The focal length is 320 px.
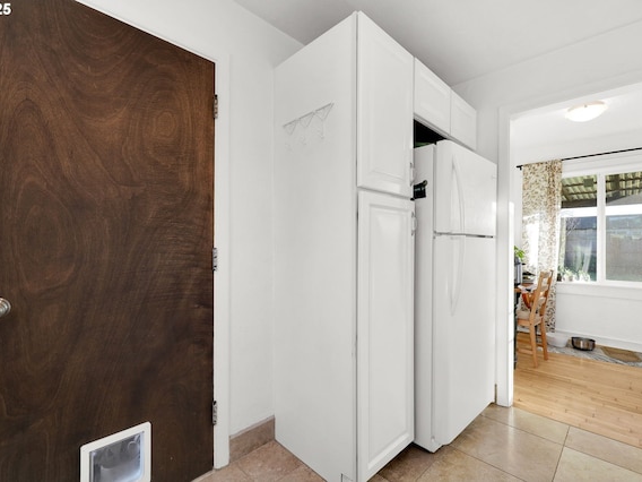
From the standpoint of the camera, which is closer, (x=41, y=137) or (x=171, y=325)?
(x=41, y=137)

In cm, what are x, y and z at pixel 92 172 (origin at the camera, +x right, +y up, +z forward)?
(-95, 28, 133)

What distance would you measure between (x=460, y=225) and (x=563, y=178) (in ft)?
11.9

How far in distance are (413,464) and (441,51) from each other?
2700mm

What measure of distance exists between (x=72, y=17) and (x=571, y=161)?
534 centimetres

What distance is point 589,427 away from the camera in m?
2.19

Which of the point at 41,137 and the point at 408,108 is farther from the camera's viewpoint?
the point at 408,108

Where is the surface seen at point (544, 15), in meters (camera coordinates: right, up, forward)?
(1.36, 1.37, 1.95)

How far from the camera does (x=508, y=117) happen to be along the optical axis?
253cm

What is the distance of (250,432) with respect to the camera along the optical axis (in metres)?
1.85

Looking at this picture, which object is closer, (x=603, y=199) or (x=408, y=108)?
(x=408, y=108)

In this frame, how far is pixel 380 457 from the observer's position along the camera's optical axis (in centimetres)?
160

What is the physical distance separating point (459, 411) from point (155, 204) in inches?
81.7

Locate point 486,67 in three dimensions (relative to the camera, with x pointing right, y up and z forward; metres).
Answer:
(1.31, 1.37, 2.54)

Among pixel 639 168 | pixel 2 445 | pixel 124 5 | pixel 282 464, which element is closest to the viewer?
pixel 2 445

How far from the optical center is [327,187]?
1.62 m

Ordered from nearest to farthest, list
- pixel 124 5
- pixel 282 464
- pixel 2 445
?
1. pixel 2 445
2. pixel 124 5
3. pixel 282 464

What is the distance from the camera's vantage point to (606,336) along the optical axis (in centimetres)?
402

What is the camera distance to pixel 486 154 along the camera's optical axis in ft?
8.54

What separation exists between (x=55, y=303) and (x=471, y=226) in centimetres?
222

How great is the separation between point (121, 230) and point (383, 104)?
1374 mm

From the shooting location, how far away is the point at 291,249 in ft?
6.11

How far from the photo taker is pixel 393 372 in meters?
1.69
